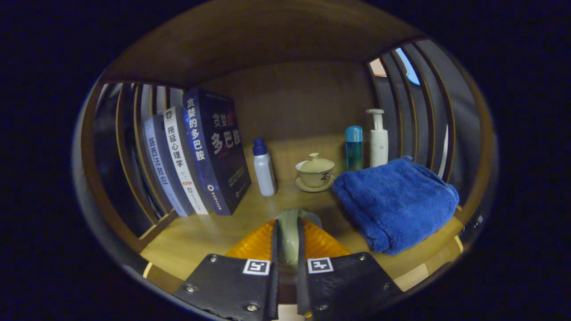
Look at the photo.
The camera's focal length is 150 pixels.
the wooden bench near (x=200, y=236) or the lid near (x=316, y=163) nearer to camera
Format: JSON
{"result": "wooden bench"}
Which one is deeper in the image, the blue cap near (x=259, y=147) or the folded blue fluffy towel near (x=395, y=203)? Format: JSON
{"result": "blue cap"}
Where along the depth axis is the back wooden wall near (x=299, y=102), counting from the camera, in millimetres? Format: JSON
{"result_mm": 332}
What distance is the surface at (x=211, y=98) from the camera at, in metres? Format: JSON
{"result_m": 0.216}
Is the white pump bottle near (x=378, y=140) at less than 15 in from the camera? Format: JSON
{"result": true}
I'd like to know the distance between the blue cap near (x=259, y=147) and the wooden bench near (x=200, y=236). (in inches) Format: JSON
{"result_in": 8.7}
